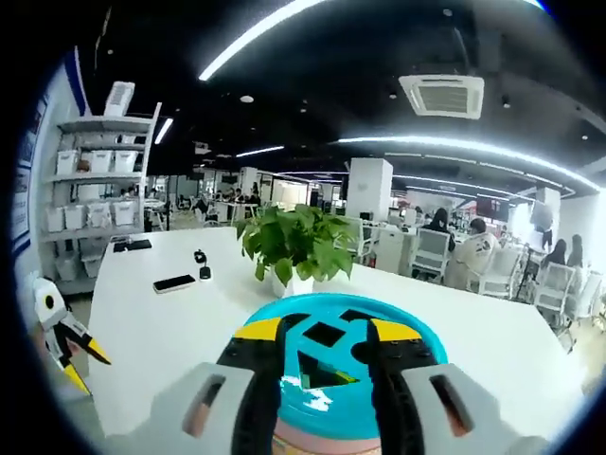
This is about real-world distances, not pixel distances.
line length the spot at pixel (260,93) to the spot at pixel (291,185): 3.1 m
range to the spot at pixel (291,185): 5.4 m
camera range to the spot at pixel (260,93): 2.4 m
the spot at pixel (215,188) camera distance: 5.4 m
